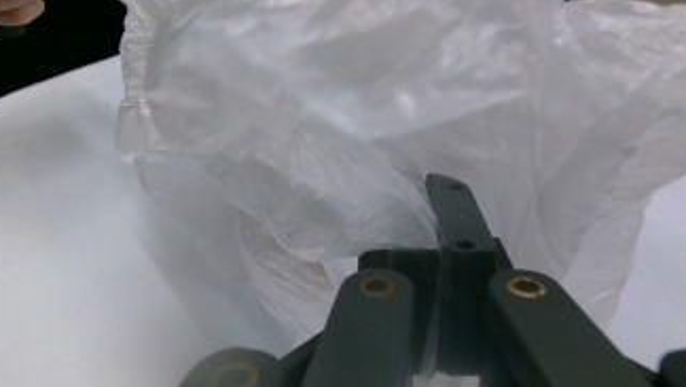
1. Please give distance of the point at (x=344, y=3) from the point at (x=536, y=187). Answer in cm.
Roughly 7.3cm.
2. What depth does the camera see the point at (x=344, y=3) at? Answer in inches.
Roughly 4.8in.
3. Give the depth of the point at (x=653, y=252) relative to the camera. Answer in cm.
Roughly 23.6cm.
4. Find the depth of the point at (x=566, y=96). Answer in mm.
Roughly 123mm.
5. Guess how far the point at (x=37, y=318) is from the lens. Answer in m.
Roughly 0.289m.
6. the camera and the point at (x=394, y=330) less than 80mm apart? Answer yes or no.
Yes.
